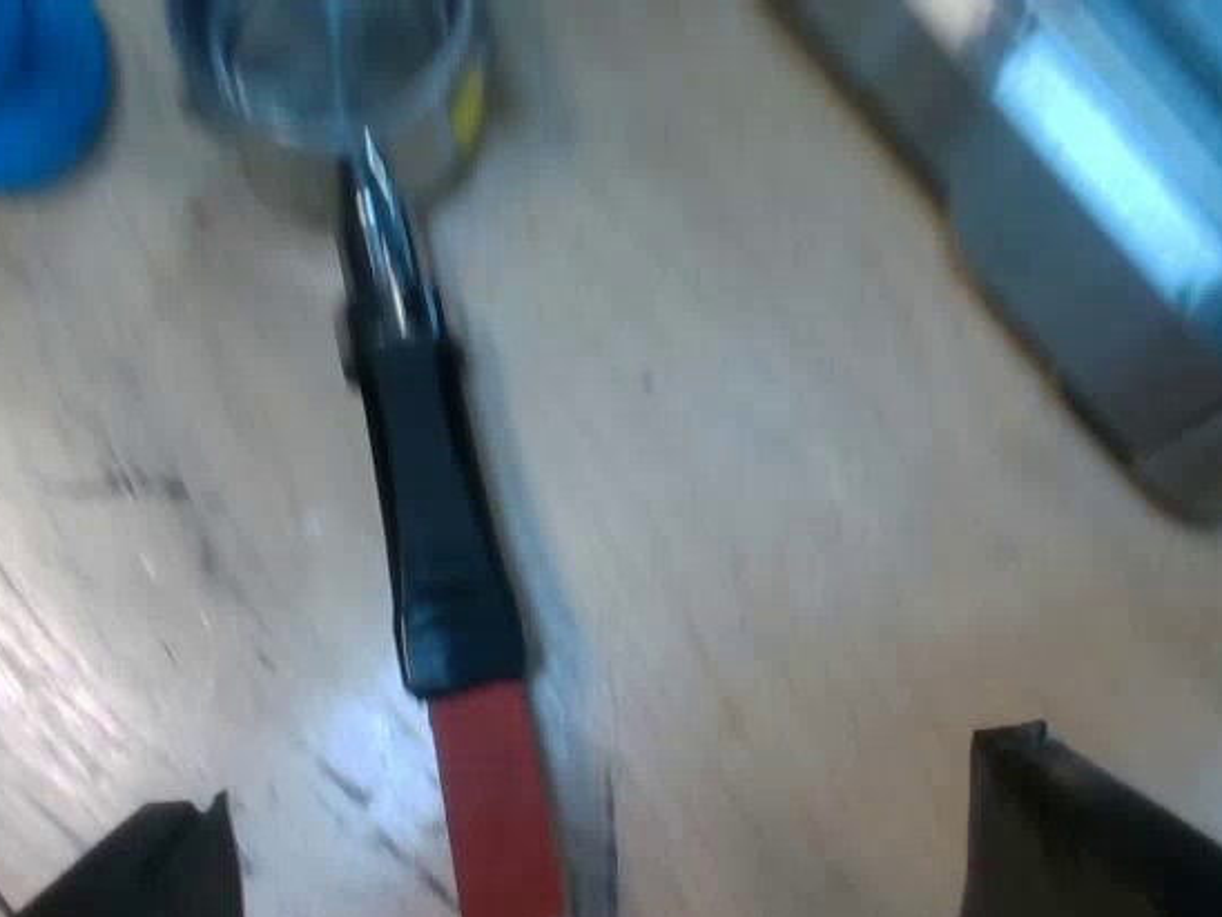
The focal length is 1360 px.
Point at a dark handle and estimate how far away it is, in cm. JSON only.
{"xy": [458, 619], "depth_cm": 27.1}
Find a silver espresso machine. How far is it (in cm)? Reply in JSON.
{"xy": [1078, 132], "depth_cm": 24.9}
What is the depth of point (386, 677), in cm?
29.7
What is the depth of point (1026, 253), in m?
0.271
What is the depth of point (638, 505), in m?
0.300
